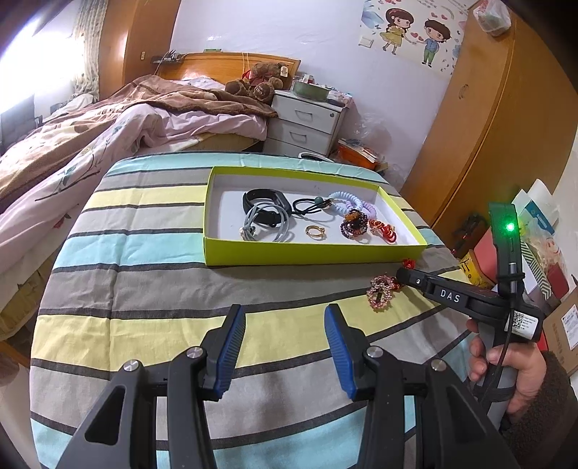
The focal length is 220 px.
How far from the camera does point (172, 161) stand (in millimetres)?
324

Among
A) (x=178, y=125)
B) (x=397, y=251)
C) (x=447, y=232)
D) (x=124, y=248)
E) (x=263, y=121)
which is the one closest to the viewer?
(x=124, y=248)

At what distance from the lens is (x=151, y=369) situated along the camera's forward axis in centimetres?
6.8

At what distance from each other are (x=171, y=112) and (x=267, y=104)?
61.6cm

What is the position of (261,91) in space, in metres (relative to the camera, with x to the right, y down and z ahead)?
(-0.141, -0.909, 1.009)

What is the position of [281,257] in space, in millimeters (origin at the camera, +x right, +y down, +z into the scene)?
(-5, 4, 212)

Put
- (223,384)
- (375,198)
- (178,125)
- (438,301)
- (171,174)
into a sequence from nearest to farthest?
(223,384), (438,301), (171,174), (375,198), (178,125)

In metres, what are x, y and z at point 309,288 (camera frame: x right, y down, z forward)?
(0.022, 0.035, 0.212)

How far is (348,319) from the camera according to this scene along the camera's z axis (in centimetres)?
19.7

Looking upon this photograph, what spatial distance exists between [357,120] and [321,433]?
66.84 inches

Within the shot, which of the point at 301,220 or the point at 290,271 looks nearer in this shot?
the point at 290,271

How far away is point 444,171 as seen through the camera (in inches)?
33.68

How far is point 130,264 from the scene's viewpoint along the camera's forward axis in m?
0.175

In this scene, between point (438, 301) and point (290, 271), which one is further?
point (290, 271)

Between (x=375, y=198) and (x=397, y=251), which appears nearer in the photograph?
(x=397, y=251)

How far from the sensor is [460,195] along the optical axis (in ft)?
2.398

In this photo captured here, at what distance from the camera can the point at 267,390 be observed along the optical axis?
0.137m

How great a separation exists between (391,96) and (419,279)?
1.604m

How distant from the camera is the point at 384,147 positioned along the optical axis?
1421 mm

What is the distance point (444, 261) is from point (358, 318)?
22.7cm

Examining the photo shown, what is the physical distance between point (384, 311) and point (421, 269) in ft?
0.381

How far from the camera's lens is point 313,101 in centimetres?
101.3

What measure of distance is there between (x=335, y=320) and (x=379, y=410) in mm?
55
